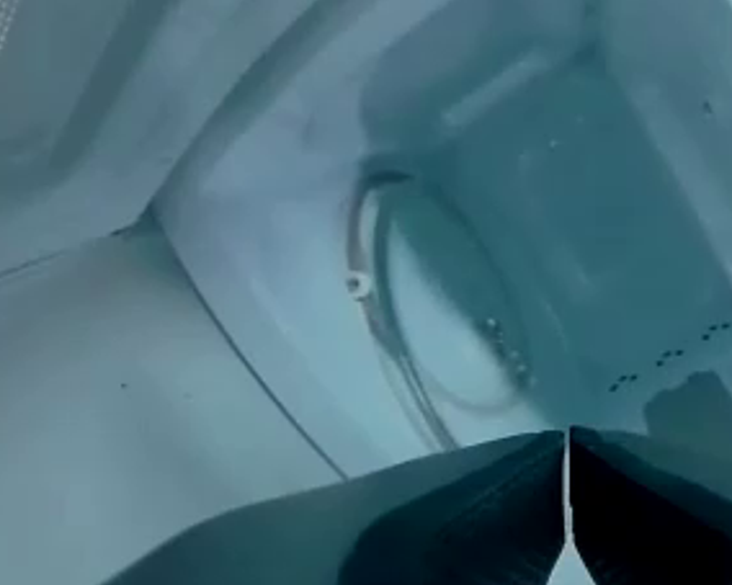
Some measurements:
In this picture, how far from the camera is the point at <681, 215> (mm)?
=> Roughly 244 mm.
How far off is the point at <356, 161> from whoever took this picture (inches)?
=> Approximately 9.5 in.
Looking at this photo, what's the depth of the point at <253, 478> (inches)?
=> About 7.0 in.
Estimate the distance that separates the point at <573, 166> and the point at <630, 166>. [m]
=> Somewhere around 0.050 m.
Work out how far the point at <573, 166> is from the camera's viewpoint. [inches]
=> The point at <573, 166> sits about 11.1 in away.
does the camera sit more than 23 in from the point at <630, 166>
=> no
